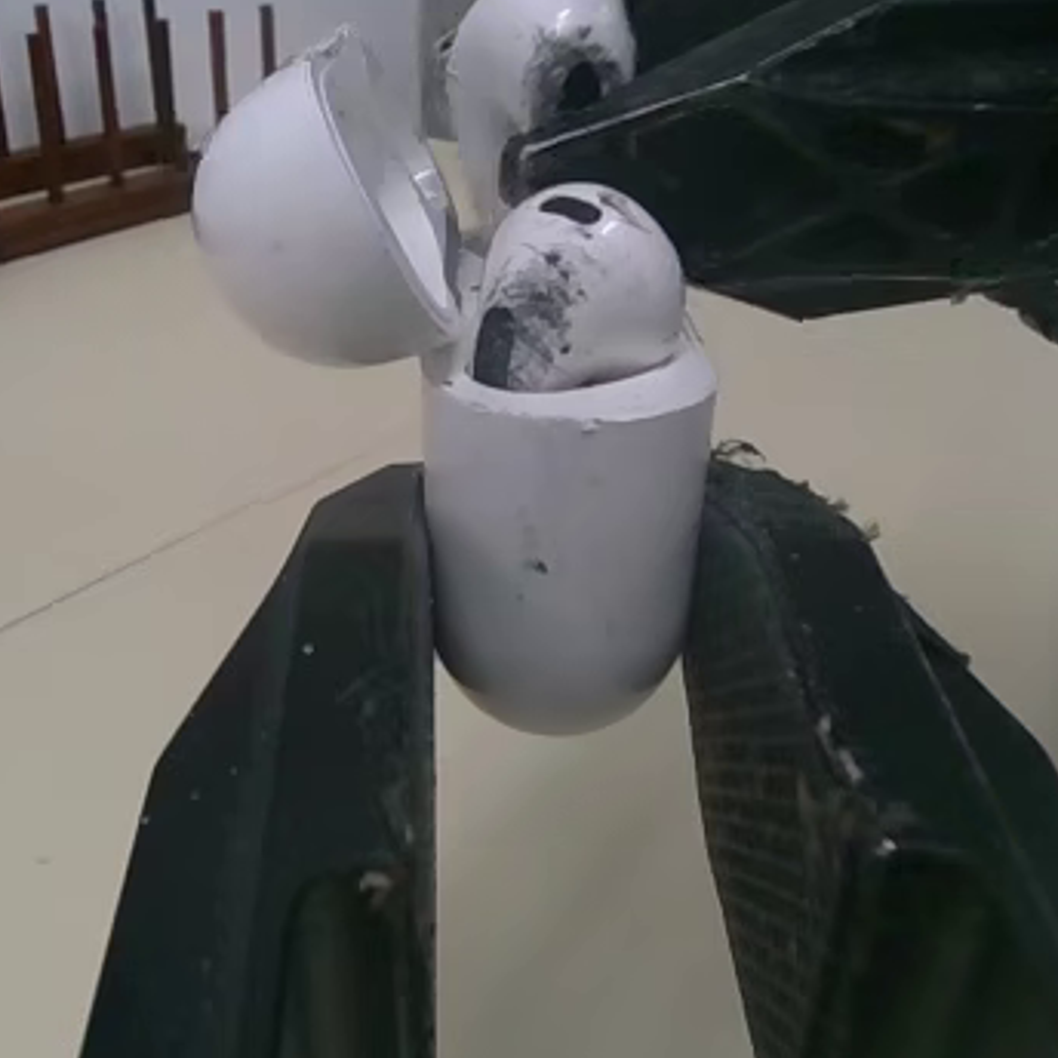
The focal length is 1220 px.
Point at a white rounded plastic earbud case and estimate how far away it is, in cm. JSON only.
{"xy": [570, 389], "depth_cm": 7.9}
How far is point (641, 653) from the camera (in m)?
0.083
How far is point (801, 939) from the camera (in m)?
0.065
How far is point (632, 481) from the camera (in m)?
0.078
